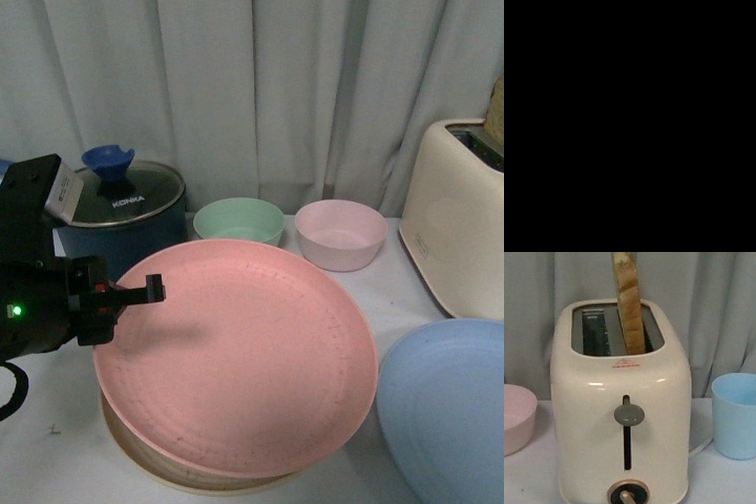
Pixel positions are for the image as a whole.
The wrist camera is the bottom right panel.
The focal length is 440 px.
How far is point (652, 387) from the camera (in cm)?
36.2
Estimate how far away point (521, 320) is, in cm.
54.4
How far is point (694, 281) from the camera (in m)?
0.50
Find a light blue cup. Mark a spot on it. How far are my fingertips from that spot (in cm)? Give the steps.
Where the fingertips would meet: pixel (644, 494), depth ≈ 10.0 cm
Light blue cup: pixel (745, 415), depth ≈ 47.6 cm
Ahead = object depth − fingertip depth = 47.6 − 10.0 = 37.6 cm
Right of the fingertips ≈ 13.9 cm
Down from the fingertips ≈ -0.1 cm
Total distance = √(ahead² + right² + down²) = √(37.6² + 13.9² + (-0.1)²) = 40.1 cm
